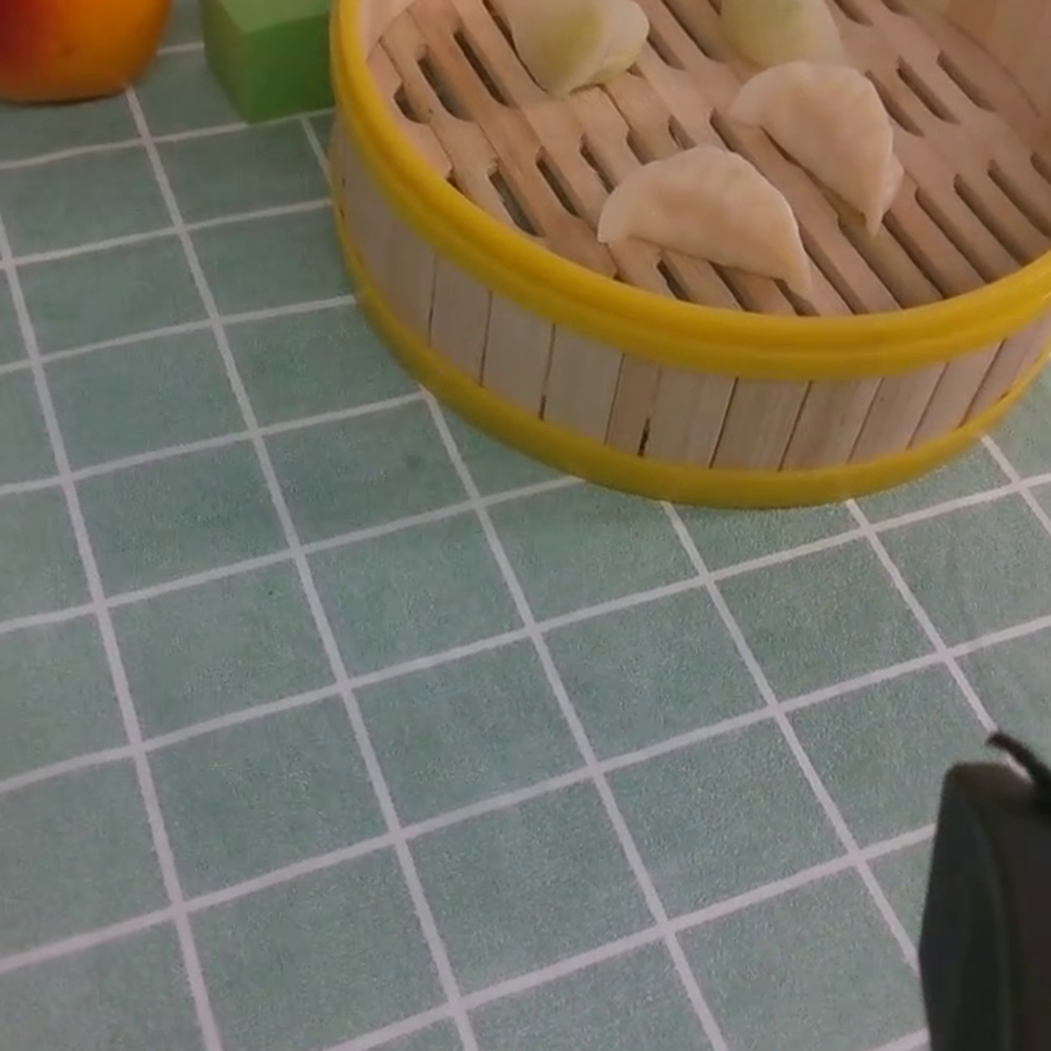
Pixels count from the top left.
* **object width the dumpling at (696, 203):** 1.1 inches
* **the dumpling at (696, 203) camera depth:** 14.9 inches
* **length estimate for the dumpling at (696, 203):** 1.9 inches
